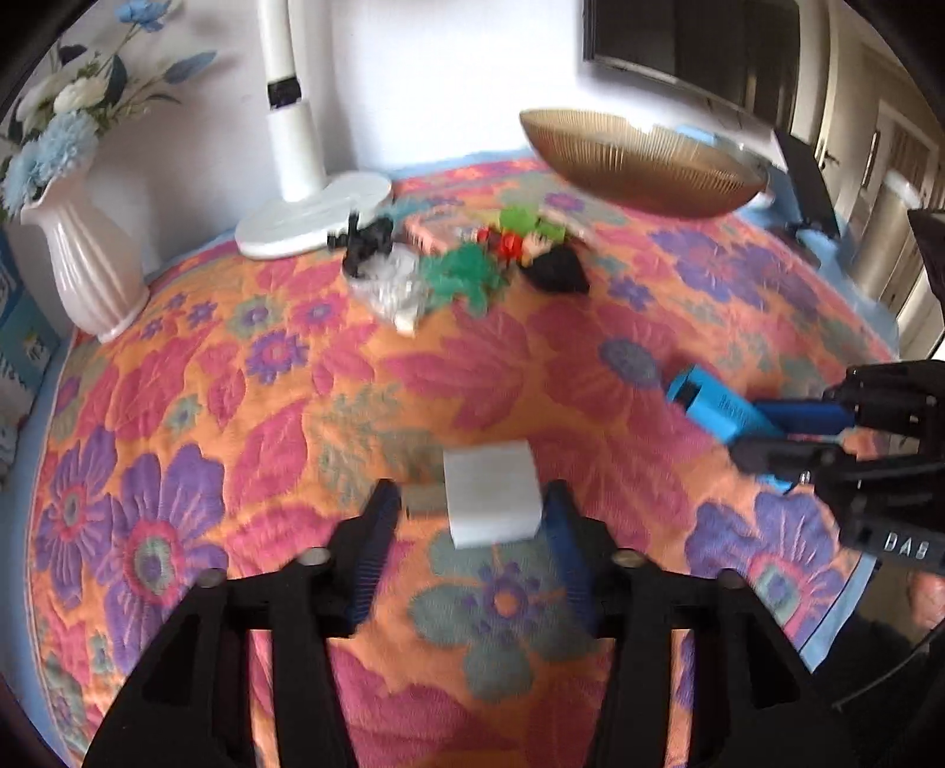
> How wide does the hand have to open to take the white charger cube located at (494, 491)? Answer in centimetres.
2.9 centimetres.
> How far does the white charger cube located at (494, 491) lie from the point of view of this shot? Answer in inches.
4.2 inches.
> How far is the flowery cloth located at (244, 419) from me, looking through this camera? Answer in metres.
0.154 metres.
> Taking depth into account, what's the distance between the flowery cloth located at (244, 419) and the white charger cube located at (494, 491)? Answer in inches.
5.1 inches.
